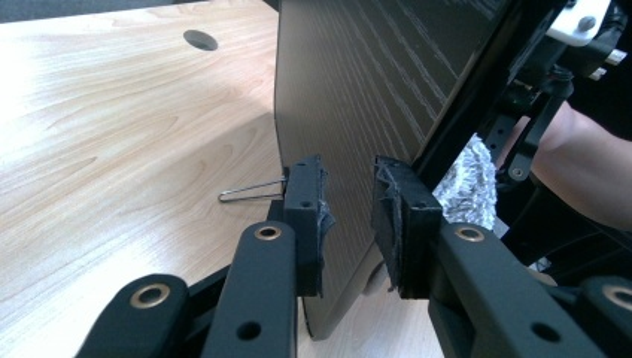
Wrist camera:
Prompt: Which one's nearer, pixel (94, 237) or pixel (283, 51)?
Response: pixel (94, 237)

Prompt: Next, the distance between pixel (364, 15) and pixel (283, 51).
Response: around 21.9 centimetres

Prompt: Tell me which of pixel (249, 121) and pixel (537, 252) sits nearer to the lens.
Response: pixel (249, 121)

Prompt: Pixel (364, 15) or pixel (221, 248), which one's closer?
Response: pixel (364, 15)

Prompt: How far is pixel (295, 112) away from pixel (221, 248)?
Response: around 14.1 centimetres

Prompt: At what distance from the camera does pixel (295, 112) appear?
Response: around 30.5 centimetres

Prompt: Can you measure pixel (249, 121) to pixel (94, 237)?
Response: around 21.8 centimetres

